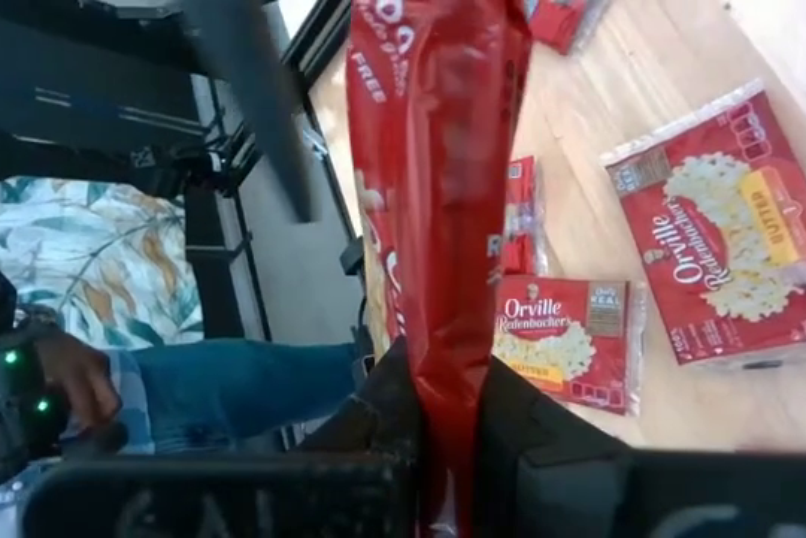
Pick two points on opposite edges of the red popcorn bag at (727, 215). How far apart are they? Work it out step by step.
Actual size ≈ 17.6 cm
Edges: (690, 115), (782, 362)
Apparent size = √((782 - 690)² + (362 - 115)²) = 264 px
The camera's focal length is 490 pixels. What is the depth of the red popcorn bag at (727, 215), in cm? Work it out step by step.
Depth = focal length × actual size / apparent size = 490 × 17.6 / 264 = 32.7 cm
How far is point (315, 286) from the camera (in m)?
2.192
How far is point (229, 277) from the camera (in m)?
2.550
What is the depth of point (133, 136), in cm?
262.0
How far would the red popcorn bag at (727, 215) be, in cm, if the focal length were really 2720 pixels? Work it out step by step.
Depth = focal length × actual size / apparent size = 2720 × 17.6 / 264 = 181.3 cm
